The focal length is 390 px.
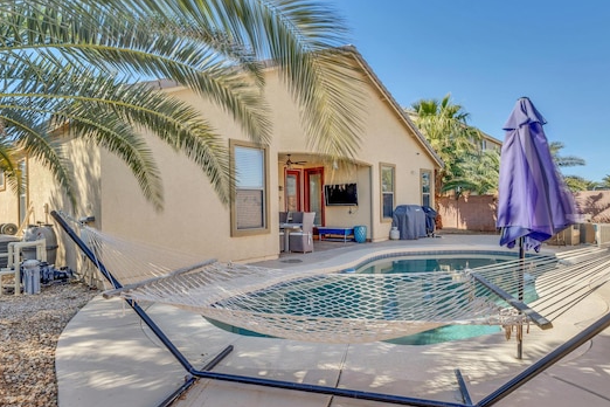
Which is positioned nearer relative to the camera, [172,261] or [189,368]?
[189,368]

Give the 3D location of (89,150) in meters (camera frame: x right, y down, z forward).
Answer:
(-3.36, -0.83, 5.88)

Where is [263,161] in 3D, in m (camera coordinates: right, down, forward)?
(-0.88, -0.86, 8.09)

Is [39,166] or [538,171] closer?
[538,171]

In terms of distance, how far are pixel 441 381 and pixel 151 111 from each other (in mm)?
3899

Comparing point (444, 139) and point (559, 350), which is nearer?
point (559, 350)

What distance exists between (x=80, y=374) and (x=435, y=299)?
8.92 ft

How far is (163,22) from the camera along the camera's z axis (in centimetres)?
281

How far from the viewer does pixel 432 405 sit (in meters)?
2.31

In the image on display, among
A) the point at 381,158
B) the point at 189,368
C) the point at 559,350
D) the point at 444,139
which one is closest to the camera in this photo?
the point at 559,350

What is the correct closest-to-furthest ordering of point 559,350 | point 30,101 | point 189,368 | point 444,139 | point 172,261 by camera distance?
point 559,350 → point 189,368 → point 30,101 → point 172,261 → point 444,139

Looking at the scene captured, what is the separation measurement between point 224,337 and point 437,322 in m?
2.27

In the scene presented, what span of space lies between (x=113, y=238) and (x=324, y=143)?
6.53ft

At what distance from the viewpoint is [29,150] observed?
5301mm

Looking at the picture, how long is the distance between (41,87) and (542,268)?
16.1ft

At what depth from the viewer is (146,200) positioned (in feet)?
19.9

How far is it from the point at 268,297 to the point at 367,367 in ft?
3.84

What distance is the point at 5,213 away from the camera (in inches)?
402

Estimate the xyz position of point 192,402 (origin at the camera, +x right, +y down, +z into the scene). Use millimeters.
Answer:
(-733, 1291, 2459)

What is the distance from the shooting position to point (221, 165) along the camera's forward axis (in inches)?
204

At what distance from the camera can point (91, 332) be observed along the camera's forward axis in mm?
3737

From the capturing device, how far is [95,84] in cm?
418

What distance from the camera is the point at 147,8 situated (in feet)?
7.22
